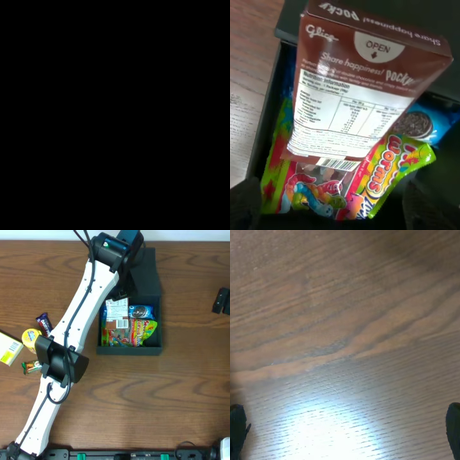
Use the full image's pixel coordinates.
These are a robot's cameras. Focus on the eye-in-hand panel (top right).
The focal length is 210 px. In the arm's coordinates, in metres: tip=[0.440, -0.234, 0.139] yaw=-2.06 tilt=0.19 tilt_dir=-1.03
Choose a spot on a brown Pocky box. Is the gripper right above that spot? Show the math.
Brown Pocky box: at (368, 83)
Spot straight below the gripper: (321, 138)
Offset right in the picture ≈ 0.023 m
Offset up in the picture ≈ 0.044 m
Picture right, in the arm's axes = (cos(yaw), sin(yaw)) = (cos(-2.06), sin(-2.06)) = (-0.470, -0.883)
Picture up, in the arm's axes = (-sin(yaw), cos(yaw)) = (0.883, -0.470)
Move = offset right × picture right + offset up × picture up = 0.023 × (-0.470, -0.883) + 0.044 × (0.883, -0.470) = (0.028, -0.041) m
New position = tip + move = (0.440, -0.234) + (0.028, -0.041) = (0.468, -0.275) m
Distance to move = √(0.028² + (-0.041)²) = 0.050 m
Lined up (within 0.02 m)? 0.050 ≥ 0.02, so no
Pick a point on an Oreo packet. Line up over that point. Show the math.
Oreo packet: at (425, 125)
Spot straight below the gripper: (321, 138)
Offset right in the picture ≈ 0.100 m
Offset up in the picture ≈ -0.005 m (measured parallel to the ground, though from here the point appears above the landing spot)
Picture right, in the arm's axes = (cos(yaw), sin(yaw)) = (cos(-2.06), sin(-2.06)) = (-0.470, -0.883)
Picture up, in the arm's axes = (-sin(yaw), cos(yaw)) = (0.883, -0.470)
Move = offset right × picture right + offset up × picture up = 0.100 × (-0.470, -0.883) + (-0.005) × (0.883, -0.470) = (-0.051, -0.086) m
New position = tip + move = (0.440, -0.234) + (-0.051, -0.086) = (0.389, -0.320) m
Distance to move = √((-0.051)² + (-0.086)²) = 0.100 m
Lined up already (within 0.02 m)? 0.100 ≥ 0.02, so no
